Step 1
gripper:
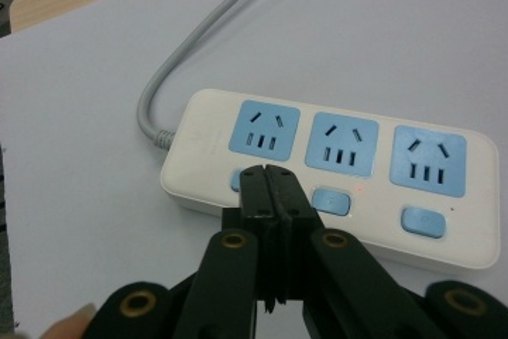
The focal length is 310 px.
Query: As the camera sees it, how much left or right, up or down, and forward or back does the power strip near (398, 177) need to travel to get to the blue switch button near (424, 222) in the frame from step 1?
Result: right: 0.006 m, then down: 0.021 m, then back: 0.011 m
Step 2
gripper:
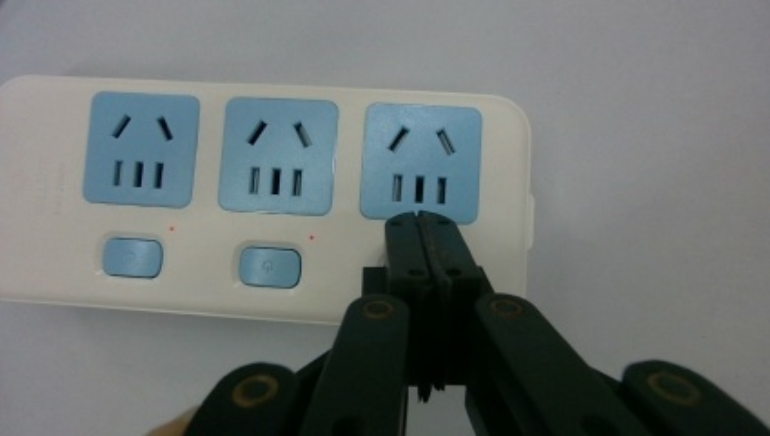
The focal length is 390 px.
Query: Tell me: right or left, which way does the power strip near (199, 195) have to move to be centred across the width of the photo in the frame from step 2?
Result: right
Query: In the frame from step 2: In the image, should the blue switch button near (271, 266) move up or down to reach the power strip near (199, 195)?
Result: up
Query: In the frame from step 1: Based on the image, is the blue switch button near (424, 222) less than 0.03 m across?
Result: yes
